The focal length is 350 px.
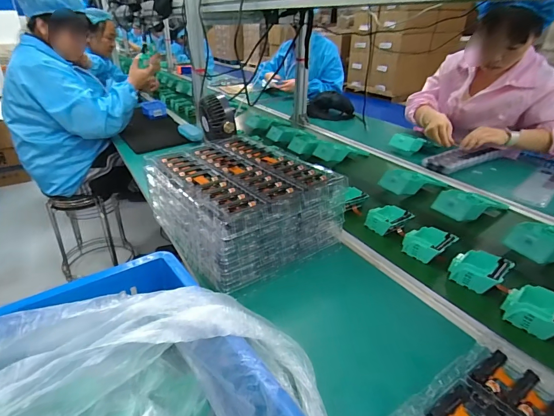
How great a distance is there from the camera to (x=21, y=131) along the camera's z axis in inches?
51.28

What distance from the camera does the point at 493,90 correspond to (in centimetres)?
131.2

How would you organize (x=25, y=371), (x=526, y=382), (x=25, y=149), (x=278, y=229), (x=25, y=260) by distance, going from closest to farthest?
(x=25, y=371), (x=526, y=382), (x=278, y=229), (x=25, y=149), (x=25, y=260)

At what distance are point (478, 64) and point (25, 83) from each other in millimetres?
1671

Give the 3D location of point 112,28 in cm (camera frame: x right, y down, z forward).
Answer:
(-98.0, -106.5, 199.7)

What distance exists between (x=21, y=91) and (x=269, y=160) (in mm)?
1098

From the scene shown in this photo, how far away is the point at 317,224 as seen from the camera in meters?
0.680

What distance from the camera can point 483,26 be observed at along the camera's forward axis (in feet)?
4.060

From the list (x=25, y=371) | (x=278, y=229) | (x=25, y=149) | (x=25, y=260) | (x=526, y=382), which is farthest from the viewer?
(x=25, y=260)

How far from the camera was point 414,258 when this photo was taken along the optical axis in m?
0.730

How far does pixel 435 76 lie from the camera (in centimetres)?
150.8

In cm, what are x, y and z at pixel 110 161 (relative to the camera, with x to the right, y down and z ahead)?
(-74.6, -20.7, 150.3)

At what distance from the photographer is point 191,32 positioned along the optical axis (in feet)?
4.021

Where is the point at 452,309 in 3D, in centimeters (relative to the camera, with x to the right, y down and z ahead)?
(28.1, 16.4, 58.9)

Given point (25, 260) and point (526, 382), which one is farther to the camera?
point (25, 260)

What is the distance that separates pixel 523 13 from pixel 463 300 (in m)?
0.974

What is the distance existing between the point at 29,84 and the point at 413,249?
1.427 m

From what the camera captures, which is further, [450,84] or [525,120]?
[450,84]

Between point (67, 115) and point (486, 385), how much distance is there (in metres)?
1.434

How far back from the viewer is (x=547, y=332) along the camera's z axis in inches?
21.56

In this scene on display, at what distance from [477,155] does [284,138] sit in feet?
2.172

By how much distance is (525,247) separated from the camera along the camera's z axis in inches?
28.55

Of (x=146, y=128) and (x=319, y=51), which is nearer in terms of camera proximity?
(x=146, y=128)
